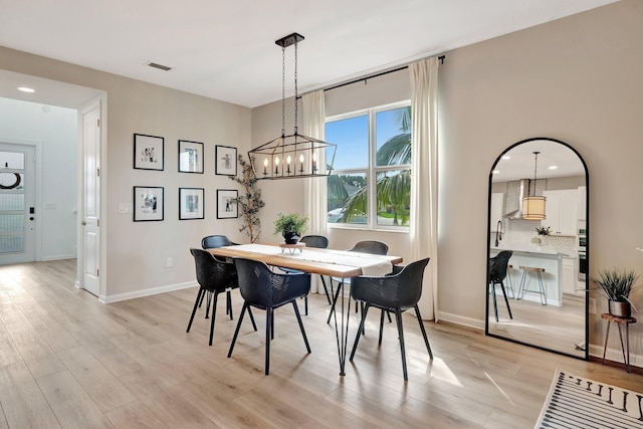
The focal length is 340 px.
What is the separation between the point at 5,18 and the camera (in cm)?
310

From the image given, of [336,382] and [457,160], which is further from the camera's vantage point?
[457,160]

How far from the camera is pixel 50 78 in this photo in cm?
393

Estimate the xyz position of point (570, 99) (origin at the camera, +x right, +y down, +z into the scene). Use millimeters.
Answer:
(2151, -991, 2984)

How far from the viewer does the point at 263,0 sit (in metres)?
2.79

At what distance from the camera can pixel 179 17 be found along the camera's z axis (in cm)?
305

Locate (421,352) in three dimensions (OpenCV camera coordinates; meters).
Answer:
(0.86, 1.18, 2.96)

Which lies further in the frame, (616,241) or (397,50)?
(397,50)

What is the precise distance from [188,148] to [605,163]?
16.3ft

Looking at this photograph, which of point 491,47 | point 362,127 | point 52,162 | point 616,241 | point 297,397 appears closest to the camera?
point 297,397

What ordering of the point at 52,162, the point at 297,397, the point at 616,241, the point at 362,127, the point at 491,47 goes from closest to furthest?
the point at 297,397 < the point at 616,241 < the point at 491,47 < the point at 362,127 < the point at 52,162

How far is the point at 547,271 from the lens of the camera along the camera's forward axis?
312 centimetres

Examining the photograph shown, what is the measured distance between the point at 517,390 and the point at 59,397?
3070mm

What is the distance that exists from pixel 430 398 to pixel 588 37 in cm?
315

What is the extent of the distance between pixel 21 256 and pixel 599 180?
31.2 feet

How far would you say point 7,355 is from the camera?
286 centimetres

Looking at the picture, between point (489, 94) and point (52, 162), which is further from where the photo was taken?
point (52, 162)

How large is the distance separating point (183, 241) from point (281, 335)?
2.62 m

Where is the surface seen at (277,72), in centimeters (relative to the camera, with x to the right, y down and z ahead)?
(-55, -179, 437)

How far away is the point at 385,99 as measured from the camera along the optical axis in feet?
13.9

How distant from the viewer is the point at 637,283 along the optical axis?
2.71m

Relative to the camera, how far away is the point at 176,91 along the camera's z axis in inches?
198

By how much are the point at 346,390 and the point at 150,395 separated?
1312mm
